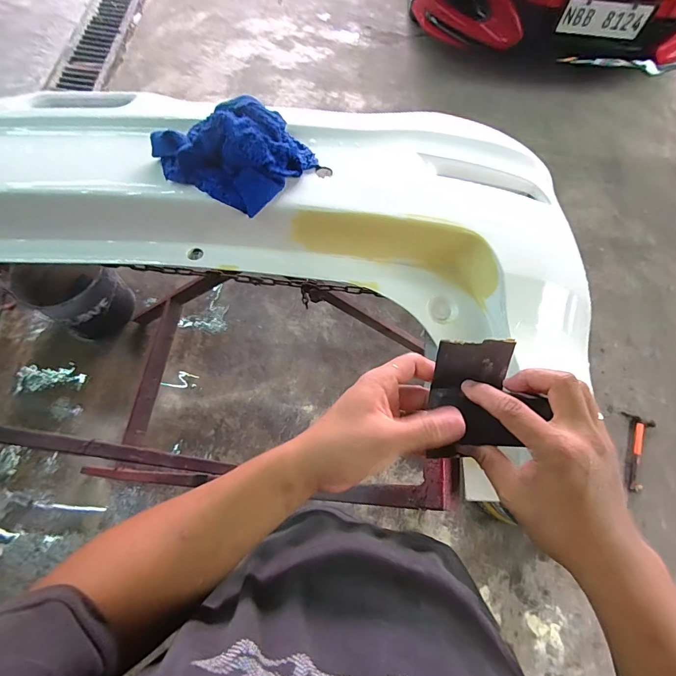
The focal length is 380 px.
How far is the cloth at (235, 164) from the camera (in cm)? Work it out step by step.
Edge pixels: (181, 184), (278, 111)
Physical size ≈ 14.7 cm
Size in the image = √((278 - 181)² + (184 - 111)²) = 121 px
Distance = focal length · physical size / size in the image = 380 · 14.7 / 121 = 46.2 cm
